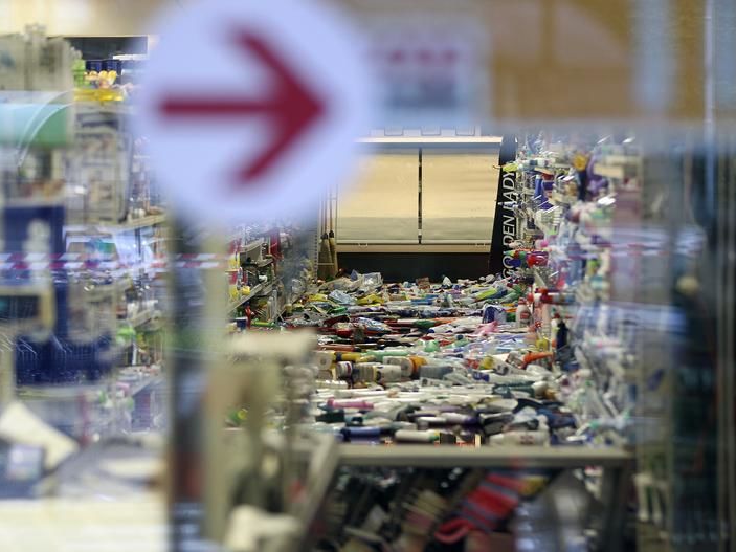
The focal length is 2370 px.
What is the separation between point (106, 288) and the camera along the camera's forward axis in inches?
295

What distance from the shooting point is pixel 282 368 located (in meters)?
6.80

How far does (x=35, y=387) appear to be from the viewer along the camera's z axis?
7543 millimetres

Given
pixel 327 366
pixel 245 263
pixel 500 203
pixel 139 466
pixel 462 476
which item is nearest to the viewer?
pixel 139 466

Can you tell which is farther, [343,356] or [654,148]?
[343,356]

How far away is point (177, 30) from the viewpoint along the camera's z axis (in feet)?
21.7

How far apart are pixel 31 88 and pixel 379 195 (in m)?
25.3

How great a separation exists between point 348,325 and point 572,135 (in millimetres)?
10656

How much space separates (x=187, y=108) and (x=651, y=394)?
2.23 metres

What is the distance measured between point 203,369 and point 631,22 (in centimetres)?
212

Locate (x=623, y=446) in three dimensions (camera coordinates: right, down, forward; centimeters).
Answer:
(86, 57, 797)

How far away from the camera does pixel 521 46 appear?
6896 millimetres

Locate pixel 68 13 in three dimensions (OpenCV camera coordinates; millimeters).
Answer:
(-882, -774, 6979)

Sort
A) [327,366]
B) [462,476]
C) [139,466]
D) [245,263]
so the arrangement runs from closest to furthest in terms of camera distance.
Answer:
[139,466] → [462,476] → [327,366] → [245,263]

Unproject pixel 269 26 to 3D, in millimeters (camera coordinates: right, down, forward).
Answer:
(-258, -652, 6197)

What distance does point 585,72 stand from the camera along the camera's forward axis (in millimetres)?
7019

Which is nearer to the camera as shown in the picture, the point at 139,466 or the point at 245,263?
the point at 139,466

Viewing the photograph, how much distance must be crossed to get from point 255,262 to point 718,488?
37.5 feet

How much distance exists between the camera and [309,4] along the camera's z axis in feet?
21.5

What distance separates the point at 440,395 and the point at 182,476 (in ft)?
20.4

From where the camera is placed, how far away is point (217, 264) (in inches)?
231

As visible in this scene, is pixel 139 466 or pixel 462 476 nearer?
pixel 139 466

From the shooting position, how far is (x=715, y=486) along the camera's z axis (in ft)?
24.9
